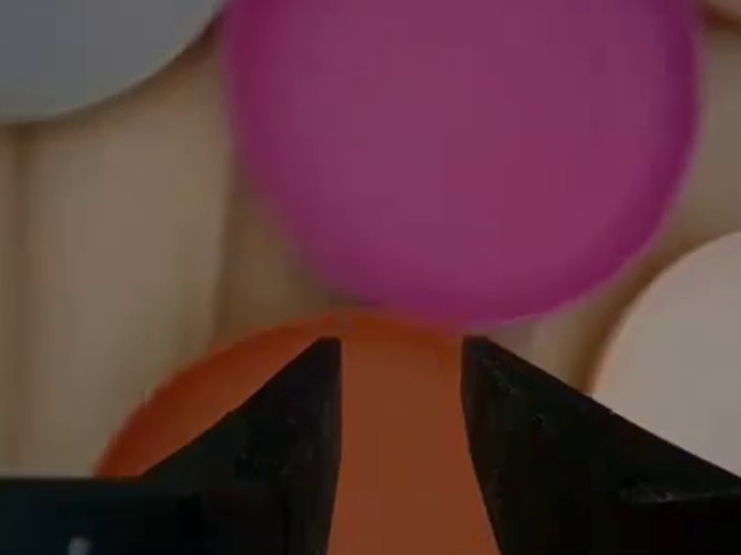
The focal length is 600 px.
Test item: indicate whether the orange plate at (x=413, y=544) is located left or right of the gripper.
Horizontally, the orange plate at (x=413, y=544) is offset from the gripper to the right.

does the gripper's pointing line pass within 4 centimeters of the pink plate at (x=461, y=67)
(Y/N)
N.

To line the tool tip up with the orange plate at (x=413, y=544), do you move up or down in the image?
In image space, the end effector points at the orange plate at (x=413, y=544) after moving down.

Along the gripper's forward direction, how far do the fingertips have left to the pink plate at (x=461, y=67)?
Along the gripper's pointing direction, the pink plate at (x=461, y=67) lies ahead of the fingertips by 17.8 centimeters.

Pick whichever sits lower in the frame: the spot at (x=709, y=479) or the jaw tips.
In the frame, the spot at (x=709, y=479) appears lower than the jaw tips.

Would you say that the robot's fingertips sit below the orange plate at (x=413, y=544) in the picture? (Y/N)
N.

